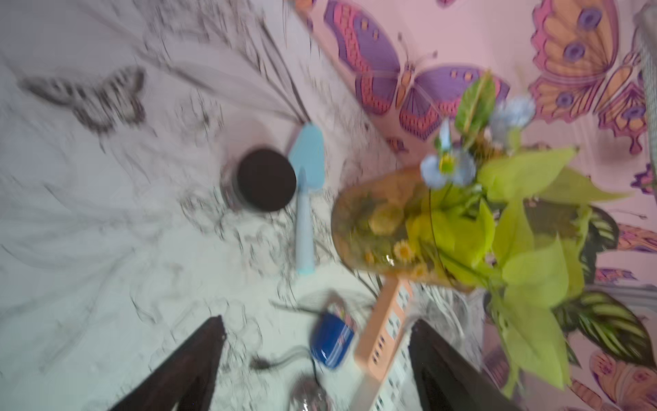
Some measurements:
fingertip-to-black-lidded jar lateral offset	6.1 cm to the left
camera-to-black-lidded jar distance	23.9 cm
